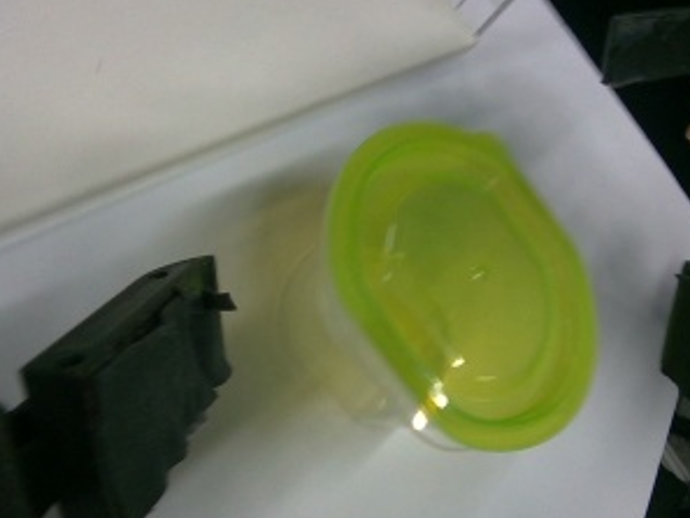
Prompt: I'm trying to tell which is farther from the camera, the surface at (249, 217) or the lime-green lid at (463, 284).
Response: surface at (249, 217)

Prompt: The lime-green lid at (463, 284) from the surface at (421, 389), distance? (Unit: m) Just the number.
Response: 0.042

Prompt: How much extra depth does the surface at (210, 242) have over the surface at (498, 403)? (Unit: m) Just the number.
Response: 0.042

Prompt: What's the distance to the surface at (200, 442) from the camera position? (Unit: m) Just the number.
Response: 0.152

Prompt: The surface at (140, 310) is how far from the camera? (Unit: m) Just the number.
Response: 0.082

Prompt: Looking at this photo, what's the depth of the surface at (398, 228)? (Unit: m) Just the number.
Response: 0.146

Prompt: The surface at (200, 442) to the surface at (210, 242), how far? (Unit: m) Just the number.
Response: 0.066

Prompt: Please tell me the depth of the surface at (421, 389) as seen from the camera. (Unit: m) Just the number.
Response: 0.122

